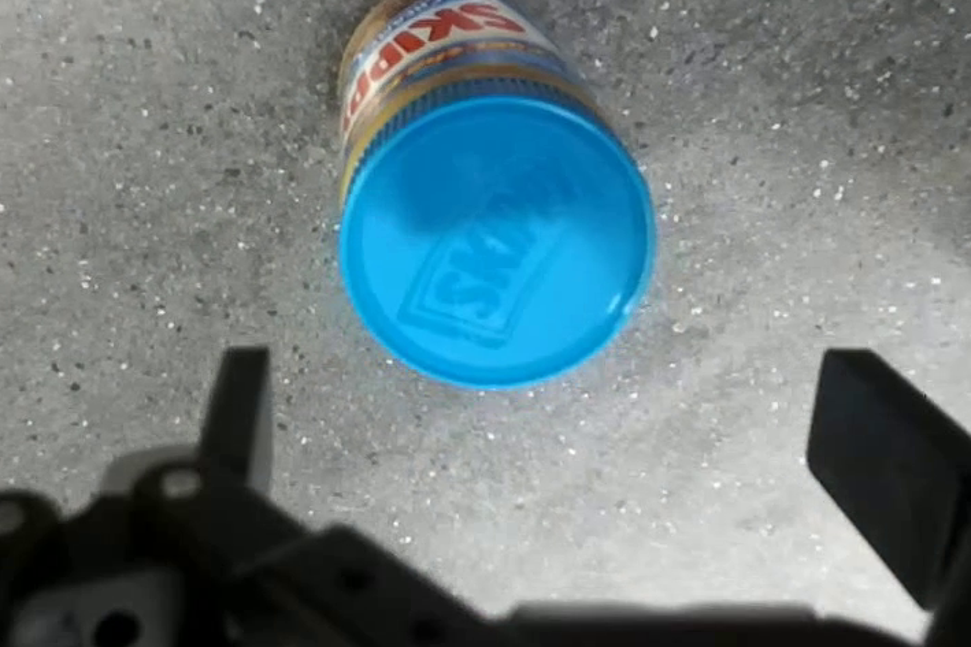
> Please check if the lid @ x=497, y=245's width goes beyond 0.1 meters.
nope
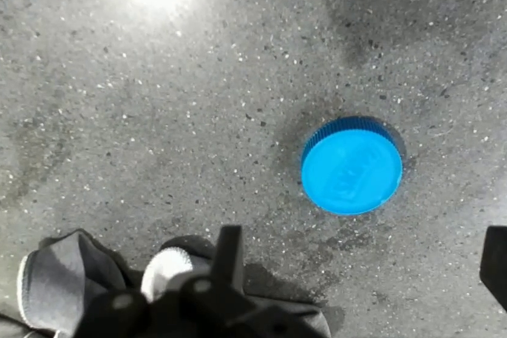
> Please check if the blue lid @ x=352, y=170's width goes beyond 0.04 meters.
yep
